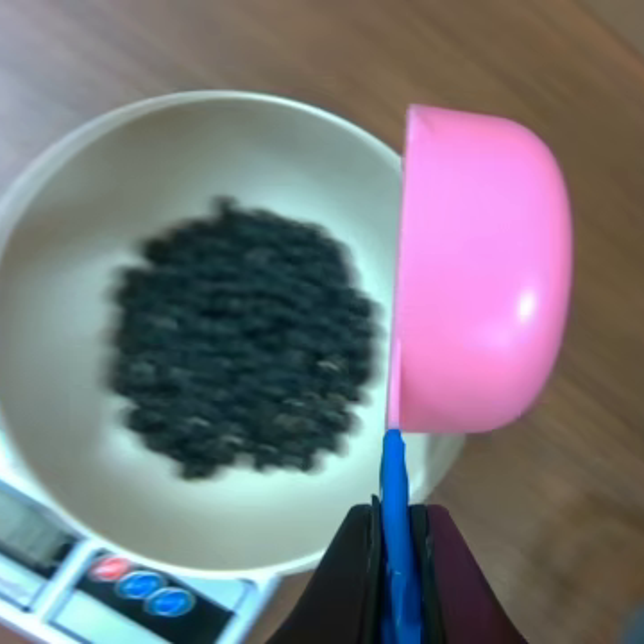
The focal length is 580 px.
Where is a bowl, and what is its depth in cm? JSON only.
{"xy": [126, 179], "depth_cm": 21.6}
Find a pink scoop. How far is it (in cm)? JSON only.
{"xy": [487, 235], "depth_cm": 9.9}
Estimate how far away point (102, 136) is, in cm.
19.3
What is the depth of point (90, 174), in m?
0.20
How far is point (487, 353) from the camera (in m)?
0.10
